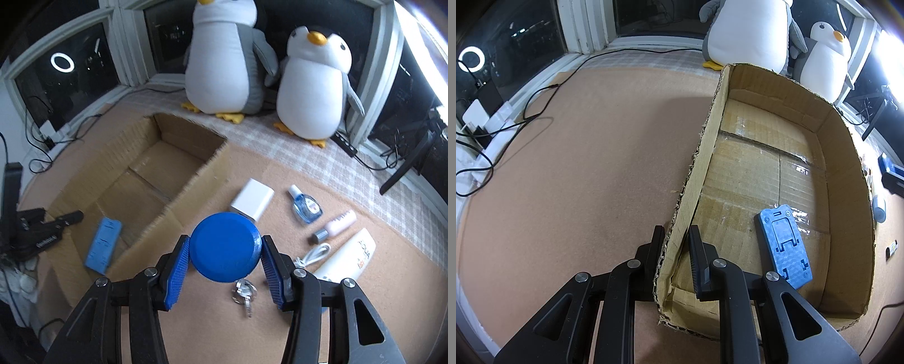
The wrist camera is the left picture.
The real-world distance between the white block at pixel [252, 203] and the white tube at pixel [347, 256] is approximately 132 millimetres.
The real-world distance between the round blue disc at pixel [224, 247] and the pink bottle at pixel [336, 225] is approximately 159 millimetres.
The real-world distance between the point at [141, 156] and the small blue bottle at pixel [305, 206] is approximately 265 millimetres.
The real-world distance between the point at [103, 141] and the point at [190, 64] is approximately 264 millimetres.
The real-world distance between the point at [294, 62] and the point at [241, 280] is approximately 311 millimetres.
The real-world distance between the point at [198, 139] and the point at [235, 302] is approximately 213 millimetres.
In this image, the depth of the round blue disc at pixel [224, 247] is roughly 101 millimetres.
